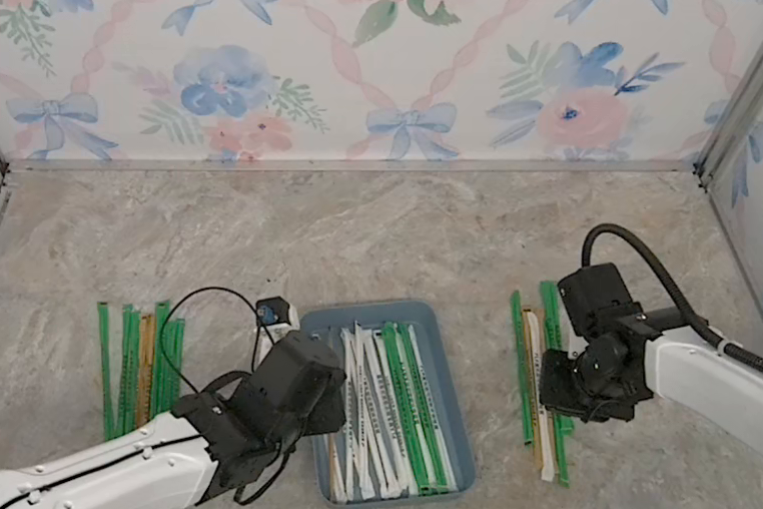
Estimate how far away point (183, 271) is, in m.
1.10
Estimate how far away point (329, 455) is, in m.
0.92
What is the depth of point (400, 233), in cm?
115.3
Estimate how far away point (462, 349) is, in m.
1.02
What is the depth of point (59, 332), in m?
1.04
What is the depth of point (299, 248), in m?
1.13
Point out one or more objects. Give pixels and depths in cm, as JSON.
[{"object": "green wrapped straw in tray", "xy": [400, 351], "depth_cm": 100.5}]
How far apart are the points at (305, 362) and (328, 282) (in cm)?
44.5
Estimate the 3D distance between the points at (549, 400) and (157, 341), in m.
0.51
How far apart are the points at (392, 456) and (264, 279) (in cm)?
32.3
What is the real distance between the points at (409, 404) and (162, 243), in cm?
44.6
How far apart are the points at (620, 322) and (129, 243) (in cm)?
71.9
